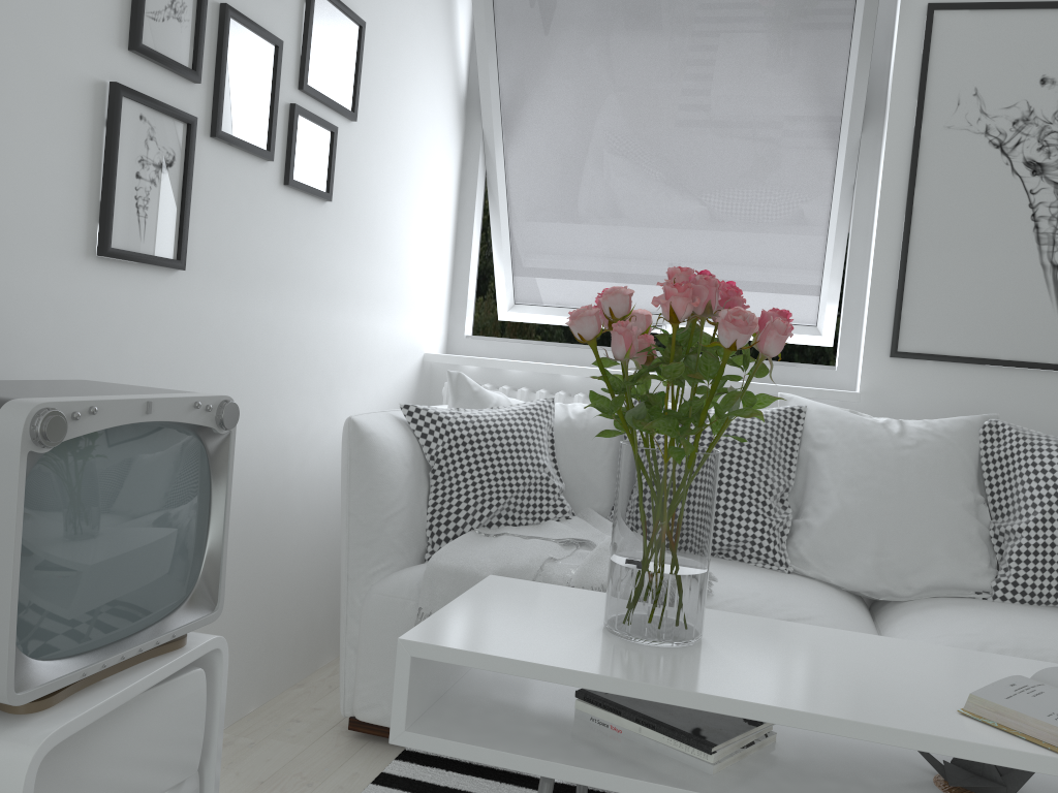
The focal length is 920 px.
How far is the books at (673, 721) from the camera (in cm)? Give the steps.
Endpoints: (575, 695), (771, 730)
Actual span ~ 32.0 cm
Span in pixels = sqrt((771 - 575)**2 + (730 - 695)**2) = 199 px
Distance from the camera = focal length * actual span / span in pixels = 920 * 32.0 / 199 = 147.9 cm
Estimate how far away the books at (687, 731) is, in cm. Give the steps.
Endpoints: (575, 700), (775, 737)
Actual span ~ 32.5 cm
Span in pixels = sqrt((775 - 575)**2 + (737 - 700)**2) = 203 px
Distance from the camera = focal length * actual span / span in pixels = 920 * 32.5 / 203 = 147.3 cm
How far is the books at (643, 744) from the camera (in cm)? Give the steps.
Endpoints: (574, 721), (774, 747)
Actual span ~ 32.2 cm
Span in pixels = sqrt((774 - 574)**2 + (747 - 721)**2) = 202 px
Distance from the camera = focal length * actual span / span in pixels = 920 * 32.2 / 202 = 146.7 cm
